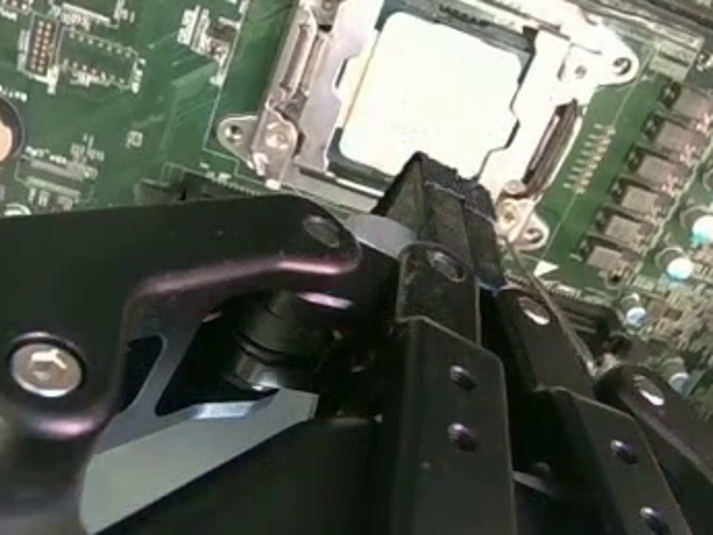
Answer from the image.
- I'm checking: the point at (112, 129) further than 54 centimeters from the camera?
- No
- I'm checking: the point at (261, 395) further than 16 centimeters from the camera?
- No
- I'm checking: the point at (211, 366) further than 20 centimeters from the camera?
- No
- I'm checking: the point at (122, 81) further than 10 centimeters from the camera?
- Yes
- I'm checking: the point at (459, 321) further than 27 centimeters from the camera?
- No
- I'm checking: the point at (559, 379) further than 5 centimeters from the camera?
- Yes
